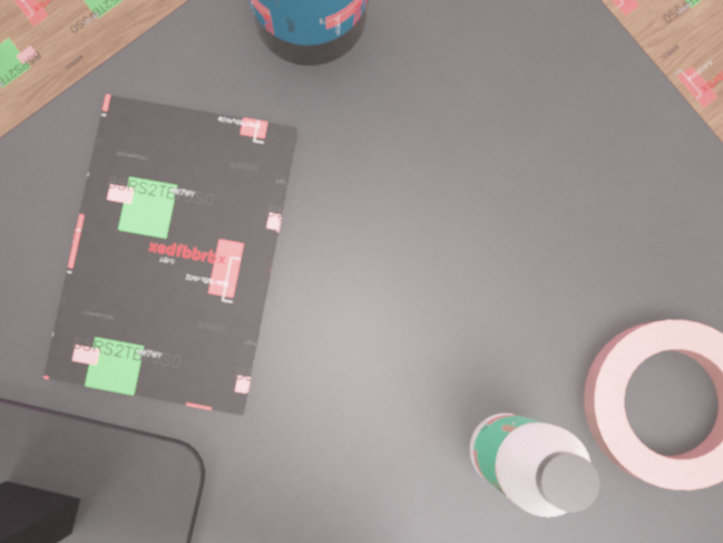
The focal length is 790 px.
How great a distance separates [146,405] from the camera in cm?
56.9

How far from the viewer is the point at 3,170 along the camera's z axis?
58.6 cm

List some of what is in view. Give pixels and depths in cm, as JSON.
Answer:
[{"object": "bottle", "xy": [535, 464], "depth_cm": 43.8}, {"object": "book", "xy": [172, 254], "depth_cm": 57.0}]

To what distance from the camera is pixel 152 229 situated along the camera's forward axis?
0.572 m

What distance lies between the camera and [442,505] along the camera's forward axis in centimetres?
56.8

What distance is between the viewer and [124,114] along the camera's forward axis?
581 mm

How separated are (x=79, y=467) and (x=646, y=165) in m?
0.470

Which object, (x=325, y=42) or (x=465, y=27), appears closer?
(x=325, y=42)

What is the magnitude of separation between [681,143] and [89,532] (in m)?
0.517

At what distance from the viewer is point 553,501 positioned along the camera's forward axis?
416 millimetres

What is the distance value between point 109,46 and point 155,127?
0.994 meters

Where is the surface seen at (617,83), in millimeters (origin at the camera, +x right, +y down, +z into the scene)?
(193, -142, 608)

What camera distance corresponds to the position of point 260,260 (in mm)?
572

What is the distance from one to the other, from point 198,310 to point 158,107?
0.155m

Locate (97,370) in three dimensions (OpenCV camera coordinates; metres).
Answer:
(-0.190, 0.071, 0.559)

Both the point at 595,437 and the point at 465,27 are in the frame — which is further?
the point at 465,27

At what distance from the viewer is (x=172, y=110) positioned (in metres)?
0.583
